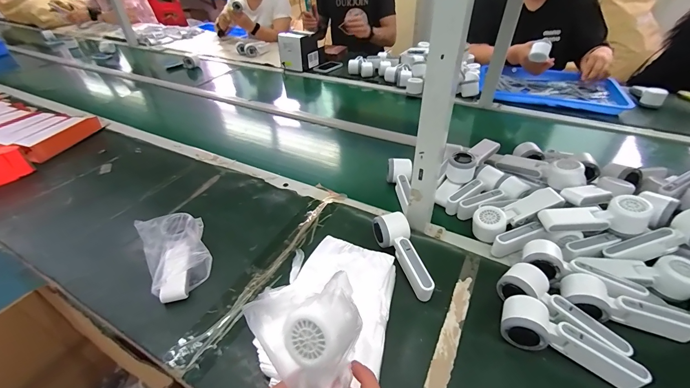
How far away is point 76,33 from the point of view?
82.39 inches

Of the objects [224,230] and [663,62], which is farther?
[663,62]

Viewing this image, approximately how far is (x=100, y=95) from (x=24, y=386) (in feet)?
5.083

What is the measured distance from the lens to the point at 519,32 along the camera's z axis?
1.388 m

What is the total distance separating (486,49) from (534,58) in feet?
0.907

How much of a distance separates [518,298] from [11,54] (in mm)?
2607

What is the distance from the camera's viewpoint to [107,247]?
2.062ft

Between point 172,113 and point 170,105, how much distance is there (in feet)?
0.134

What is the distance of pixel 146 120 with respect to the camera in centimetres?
180.0

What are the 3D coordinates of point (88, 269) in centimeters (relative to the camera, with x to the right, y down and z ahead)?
(-48.5, 14.2, 59.2)

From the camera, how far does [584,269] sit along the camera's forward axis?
48.6 cm

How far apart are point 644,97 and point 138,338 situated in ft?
5.080

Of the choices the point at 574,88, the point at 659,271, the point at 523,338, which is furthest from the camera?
the point at 574,88

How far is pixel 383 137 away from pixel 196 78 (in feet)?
3.539

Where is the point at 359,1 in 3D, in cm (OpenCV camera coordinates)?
(7.4, -98.1, 159.1)

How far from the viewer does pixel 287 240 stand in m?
0.619

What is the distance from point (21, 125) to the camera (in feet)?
3.007

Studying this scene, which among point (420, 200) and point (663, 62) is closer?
point (420, 200)

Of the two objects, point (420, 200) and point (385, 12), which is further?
point (385, 12)

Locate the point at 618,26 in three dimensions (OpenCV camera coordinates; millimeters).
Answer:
(1648, -1010, 1885)

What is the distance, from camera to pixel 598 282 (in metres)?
0.471

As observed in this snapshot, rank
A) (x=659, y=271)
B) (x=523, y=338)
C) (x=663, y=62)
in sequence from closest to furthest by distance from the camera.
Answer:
(x=523, y=338), (x=659, y=271), (x=663, y=62)

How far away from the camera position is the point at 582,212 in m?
0.550
